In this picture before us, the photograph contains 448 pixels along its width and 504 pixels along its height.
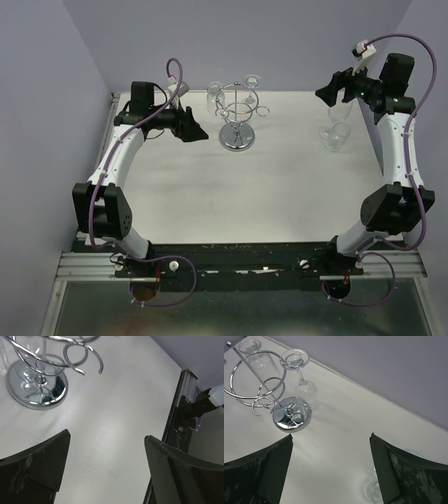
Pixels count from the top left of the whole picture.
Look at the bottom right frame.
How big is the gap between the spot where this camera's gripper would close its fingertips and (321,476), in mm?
335

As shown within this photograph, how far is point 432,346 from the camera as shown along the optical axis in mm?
312

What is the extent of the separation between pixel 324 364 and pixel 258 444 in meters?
0.435

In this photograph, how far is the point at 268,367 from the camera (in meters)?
0.405

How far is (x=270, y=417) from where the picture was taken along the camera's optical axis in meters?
0.535

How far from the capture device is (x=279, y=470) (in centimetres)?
11.4

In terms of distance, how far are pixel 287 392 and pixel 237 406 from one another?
21.3cm

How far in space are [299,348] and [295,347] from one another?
0.033 meters

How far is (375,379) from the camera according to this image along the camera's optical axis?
50.6 centimetres

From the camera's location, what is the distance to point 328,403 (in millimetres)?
549

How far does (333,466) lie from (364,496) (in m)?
0.130

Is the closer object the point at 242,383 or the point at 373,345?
the point at 373,345

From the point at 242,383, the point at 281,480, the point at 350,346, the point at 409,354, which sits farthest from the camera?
the point at 242,383

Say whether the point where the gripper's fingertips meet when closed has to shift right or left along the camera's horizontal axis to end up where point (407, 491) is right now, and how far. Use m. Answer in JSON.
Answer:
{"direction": "right", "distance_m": 0.043}

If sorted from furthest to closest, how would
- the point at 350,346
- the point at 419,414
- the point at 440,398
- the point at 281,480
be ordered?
1. the point at 419,414
2. the point at 350,346
3. the point at 440,398
4. the point at 281,480

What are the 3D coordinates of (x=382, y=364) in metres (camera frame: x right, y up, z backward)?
(0.147, 0.180, -0.434)

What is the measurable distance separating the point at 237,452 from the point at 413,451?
617mm

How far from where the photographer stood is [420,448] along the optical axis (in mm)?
462

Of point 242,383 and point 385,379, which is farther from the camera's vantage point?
point 242,383

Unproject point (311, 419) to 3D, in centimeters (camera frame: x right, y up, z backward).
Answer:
(-9.9, 0.5, -52.5)

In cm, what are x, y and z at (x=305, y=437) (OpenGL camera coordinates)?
(-11.3, -6.1, -49.6)

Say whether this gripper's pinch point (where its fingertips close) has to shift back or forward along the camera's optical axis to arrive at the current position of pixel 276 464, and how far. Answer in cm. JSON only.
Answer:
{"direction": "back", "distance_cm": 4.0}

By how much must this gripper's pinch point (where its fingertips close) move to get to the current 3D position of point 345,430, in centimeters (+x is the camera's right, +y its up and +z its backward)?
(3.8, -1.5, -35.2)

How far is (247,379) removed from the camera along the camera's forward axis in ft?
2.029

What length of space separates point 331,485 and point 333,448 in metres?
0.117

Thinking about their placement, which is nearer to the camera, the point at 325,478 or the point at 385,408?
the point at 325,478

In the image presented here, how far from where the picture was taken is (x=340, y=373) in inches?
23.87
